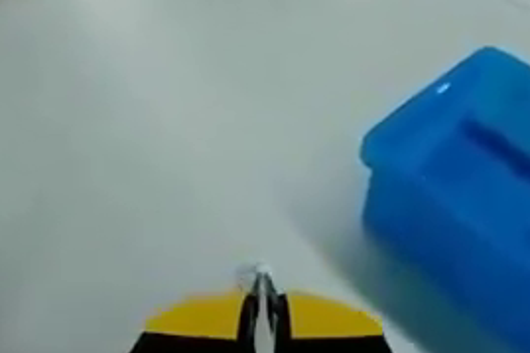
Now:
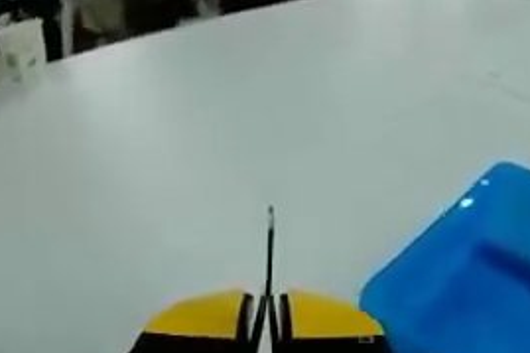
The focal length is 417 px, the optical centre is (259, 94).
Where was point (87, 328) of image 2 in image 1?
[100, 191]
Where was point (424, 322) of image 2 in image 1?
[412, 185]
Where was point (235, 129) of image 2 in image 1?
[234, 6]
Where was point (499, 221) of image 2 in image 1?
[484, 101]
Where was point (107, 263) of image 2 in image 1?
[116, 130]
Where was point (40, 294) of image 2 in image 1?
[52, 165]
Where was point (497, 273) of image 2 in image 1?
[479, 149]
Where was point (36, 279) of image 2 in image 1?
[48, 151]
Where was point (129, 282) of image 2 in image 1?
[137, 147]
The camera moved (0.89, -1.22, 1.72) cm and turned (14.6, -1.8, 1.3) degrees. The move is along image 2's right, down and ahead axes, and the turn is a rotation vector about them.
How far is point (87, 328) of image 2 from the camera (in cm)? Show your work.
Match in image 1: (100, 191)
Lens distortion: too large to triangulate
Depth by eye ≈ 17.3 cm
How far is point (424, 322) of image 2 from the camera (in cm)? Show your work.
Match in image 1: (412, 185)
Lens distortion: too large to triangulate
Depth by eye ≈ 16.0 cm
